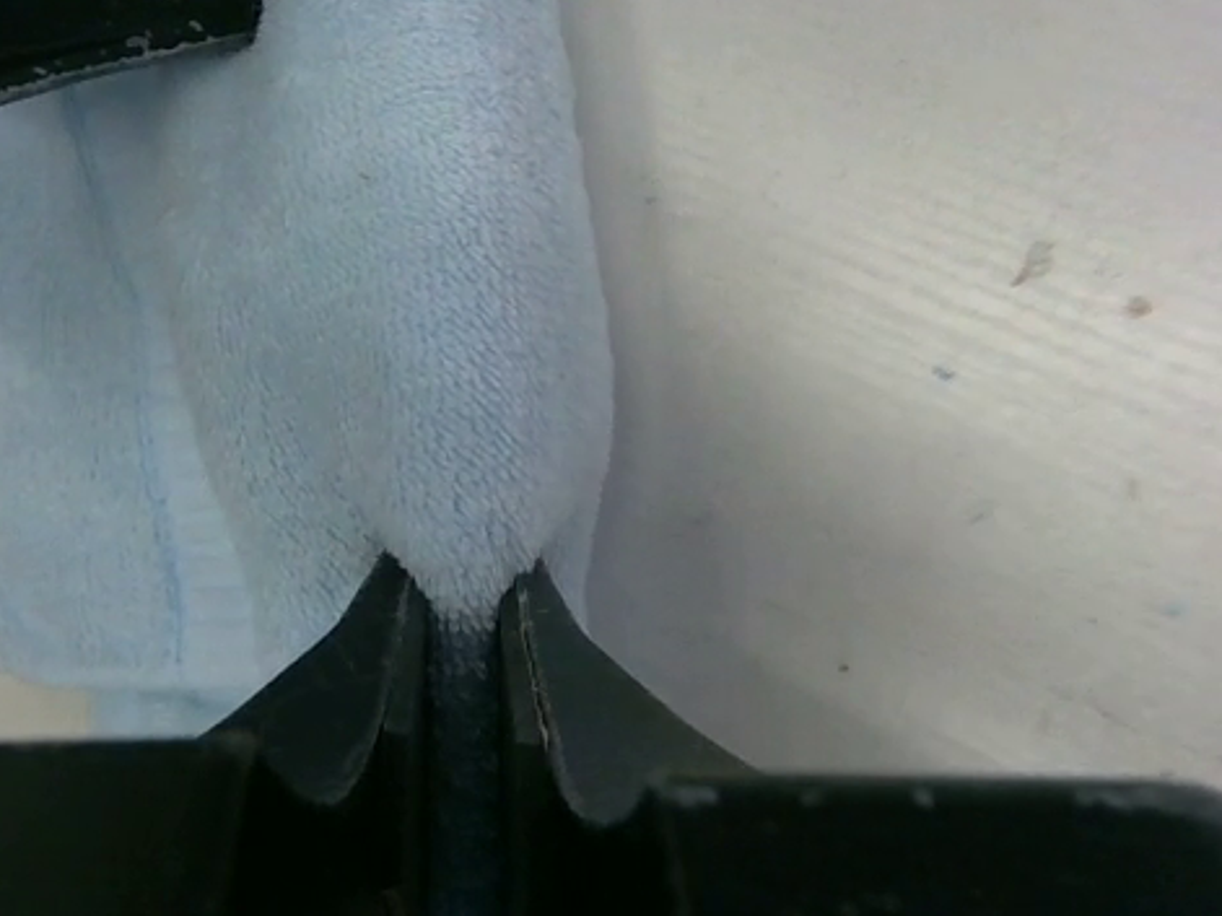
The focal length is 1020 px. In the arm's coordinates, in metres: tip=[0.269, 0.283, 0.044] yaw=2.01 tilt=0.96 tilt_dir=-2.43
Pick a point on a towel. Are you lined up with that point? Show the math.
Towel: pixel (260, 330)
Where the gripper would land if it went straight down: (533, 557)
Error right in the picture ≈ -0.027 m
Error up in the picture ≈ 0.035 m
Picture right, in the arm's axes = (cos(yaw), sin(yaw)) = (cos(2.01), sin(2.01)) = (-0.425, 0.905)
Picture up, in the arm's axes = (-sin(yaw), cos(yaw)) = (-0.905, -0.425)
Move = error right * picture right + error up * picture up = -0.027 * (-0.425, 0.905) + 0.035 * (-0.905, -0.425) = (-0.020, -0.039) m
New position = tip + move = (0.269, 0.283) + (-0.020, -0.039) = (0.249, 0.244) m
Length of the move = sqrt((-0.020)^2 + (-0.039)^2) = 0.044 m
Lined up (within 0.02 m)? 0.044 >= 0.02, so no
